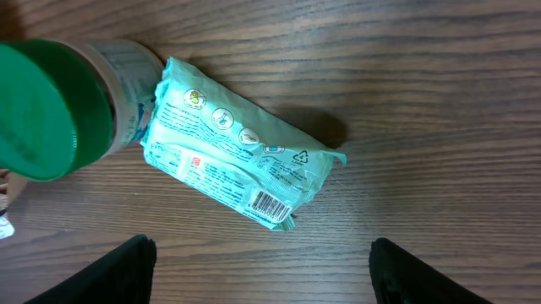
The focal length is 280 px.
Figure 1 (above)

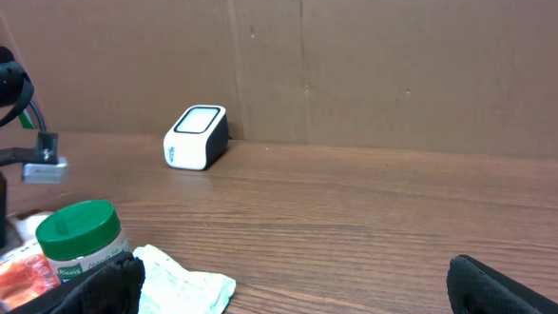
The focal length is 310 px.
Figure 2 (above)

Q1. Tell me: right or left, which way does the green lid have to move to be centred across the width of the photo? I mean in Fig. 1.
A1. Right.

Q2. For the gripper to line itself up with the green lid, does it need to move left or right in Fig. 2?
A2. Left.

